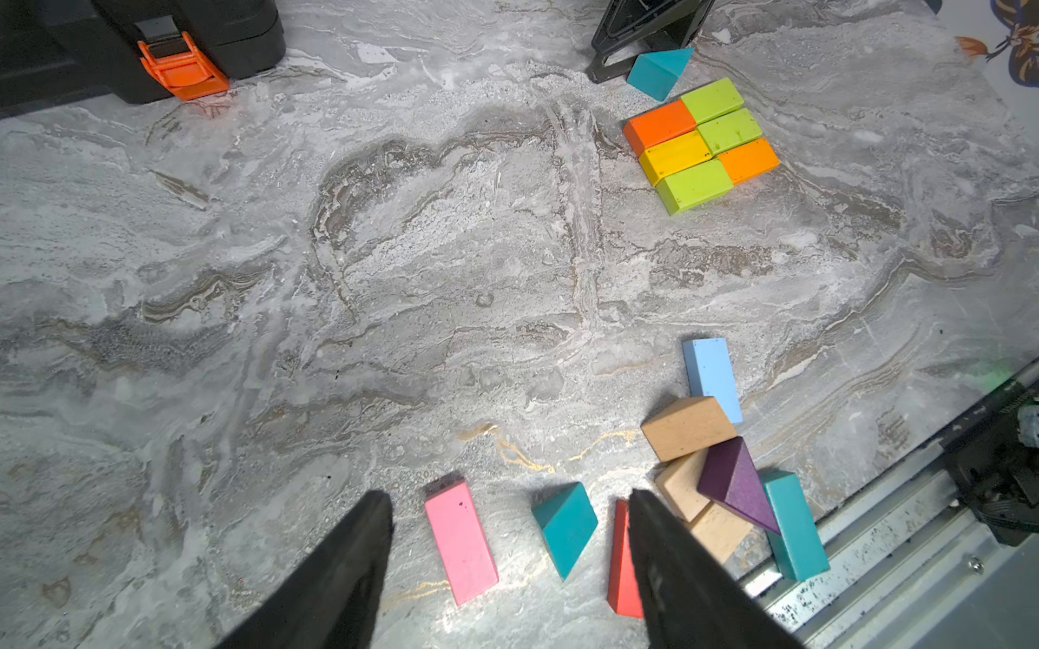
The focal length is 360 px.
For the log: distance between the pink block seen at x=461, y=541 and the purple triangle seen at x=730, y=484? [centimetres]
17.4 centimetres.
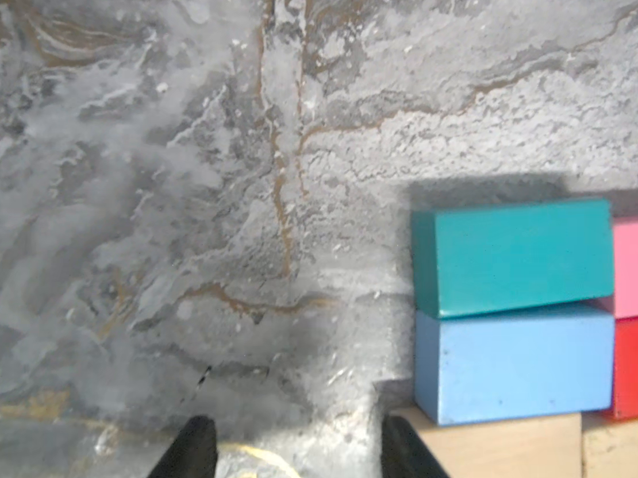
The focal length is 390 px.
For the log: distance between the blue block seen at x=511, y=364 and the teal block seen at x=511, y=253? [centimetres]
3.1 centimetres.
